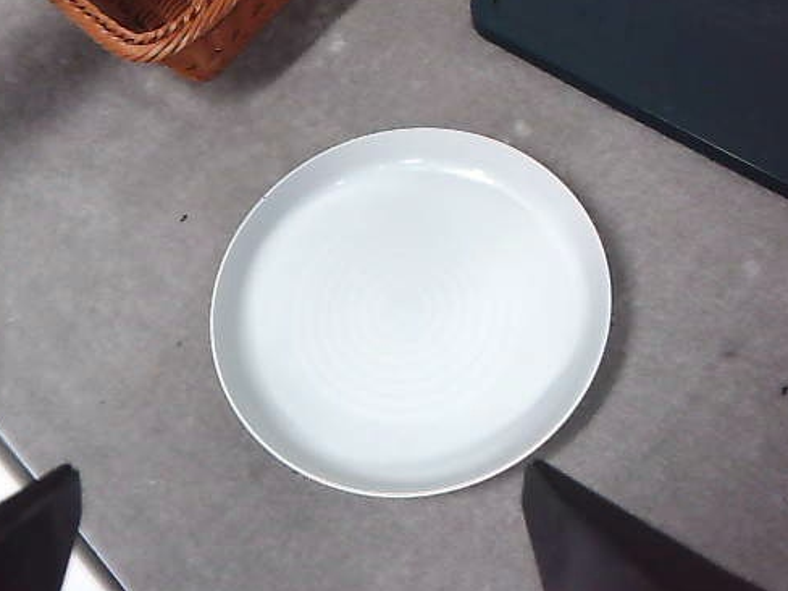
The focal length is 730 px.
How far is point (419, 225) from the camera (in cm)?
36.7
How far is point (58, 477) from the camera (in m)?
0.12
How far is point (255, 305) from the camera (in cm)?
37.1
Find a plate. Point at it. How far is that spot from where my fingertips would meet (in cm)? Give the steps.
Where the fingertips would meet: at (307, 485), depth ≈ 12.3 cm
Plate: at (412, 301), depth ≈ 35.3 cm
Forward = object depth − fingertip depth = 35.3 − 12.3 = 23.0 cm
Right of the fingertips ≈ 5.3 cm
Down from the fingertips ≈ -3.4 cm
Distance = √(forward² + right² + down²) = √(23.0² + 5.3² + (-3.4)²) = 23.8 cm
